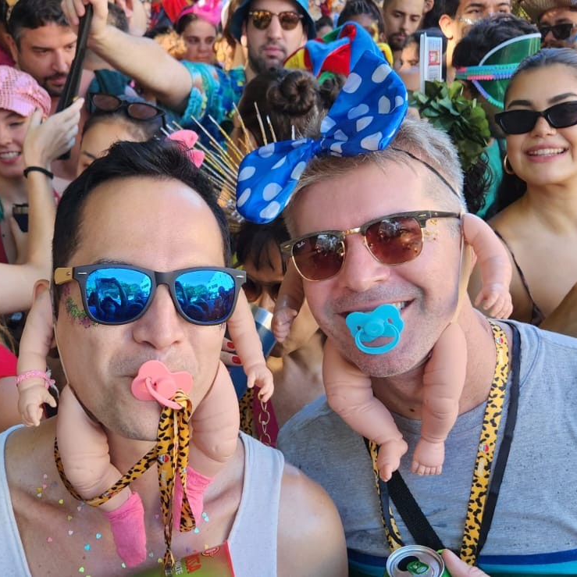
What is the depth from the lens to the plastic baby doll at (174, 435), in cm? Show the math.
Opposite edges: (42, 290), (171, 570)
Physical size parallel to the image plane ≈ 22.4 cm
Apparent size = √((171 - 42)² + (570 - 290)²) = 308 px
Focal length ≈ 810 px
Distance from the camera = focal length · physical size / apparent size = 810 · 22.4 / 308 = 58.9 cm
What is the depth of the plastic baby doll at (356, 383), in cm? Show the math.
Opposite edges: (471, 214), (383, 479)
Physical size parallel to the image plane ≈ 23.5 cm
Apparent size = √((471 - 383)² + (479 - 214)²) = 279 px
Distance from the camera = focal length · physical size / apparent size = 810 · 23.5 / 279 = 68.2 cm
